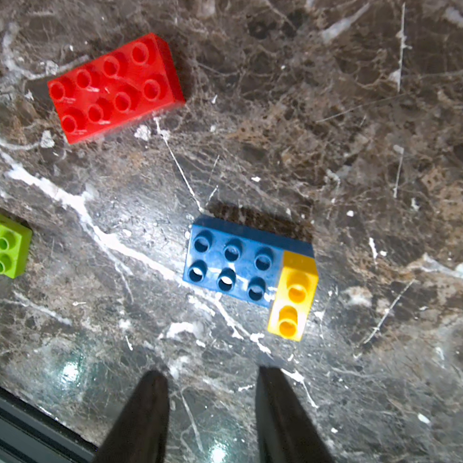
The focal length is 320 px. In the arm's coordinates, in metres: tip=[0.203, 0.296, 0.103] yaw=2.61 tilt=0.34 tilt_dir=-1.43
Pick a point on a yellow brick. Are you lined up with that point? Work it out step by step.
Yellow brick: pixel (297, 282)
Where the gripper would land: (246, 277)
Offset right in the image: about 0.024 m
Offset up in the image: about 0.010 m
Image right, in the arm's axes = (cos(yaw), sin(yaw)) = (cos(2.61), sin(2.61)) = (-0.862, 0.507)
Image up, in the arm's axes = (-sin(yaw), cos(yaw)) = (-0.507, -0.862)
Move = offset right * image right + offset up * image up = 0.024 * (-0.862, 0.507) + 0.010 * (-0.507, -0.862) = (-0.026, 0.004) m
Goal = tip + move = (0.203, 0.296) + (-0.026, 0.004) = (0.177, 0.300) m
Length of the move = sqrt((-0.026)^2 + 0.004^2) = 0.026 m
Lined up (within 0.02 m)? 0.026 >= 0.02, so no
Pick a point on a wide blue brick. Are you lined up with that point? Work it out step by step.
Wide blue brick: pixel (234, 260)
Where the gripper would land: (246, 277)
Offset right in the image: about -0.006 m
Offset up in the image: about 0.010 m
Image right, in the arm's axes = (cos(yaw), sin(yaw)) = (cos(2.61), sin(2.61)) = (-0.862, 0.507)
Image up, in the arm's axes = (-sin(yaw), cos(yaw)) = (-0.507, -0.862)
Move = offset right * image right + offset up * image up = -0.006 * (-0.862, 0.507) + 0.010 * (-0.507, -0.862) = (0.000, -0.012) m
Goal = tip + move = (0.203, 0.296) + (0.000, -0.012) = (0.203, 0.284) m
Length of the move = sqrt(0.000^2 + (-0.012)^2) = 0.012 m
Lined up (within 0.02 m)? 0.012 < 0.02, so yes
